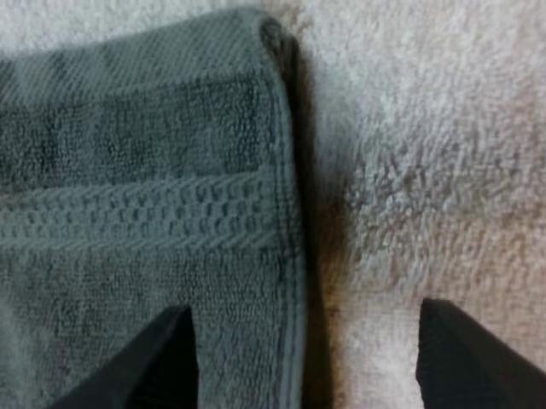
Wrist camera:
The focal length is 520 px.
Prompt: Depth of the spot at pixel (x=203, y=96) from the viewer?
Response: 17.3 centimeters.

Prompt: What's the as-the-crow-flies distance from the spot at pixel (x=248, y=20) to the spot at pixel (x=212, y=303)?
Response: 9.5 centimeters.

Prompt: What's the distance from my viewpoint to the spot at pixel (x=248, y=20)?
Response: 16.7 centimeters.

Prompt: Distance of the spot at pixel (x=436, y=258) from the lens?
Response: 16.0 centimeters.

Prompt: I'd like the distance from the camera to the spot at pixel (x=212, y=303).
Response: 18.1 centimeters.

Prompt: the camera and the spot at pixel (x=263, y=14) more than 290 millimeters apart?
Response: No.

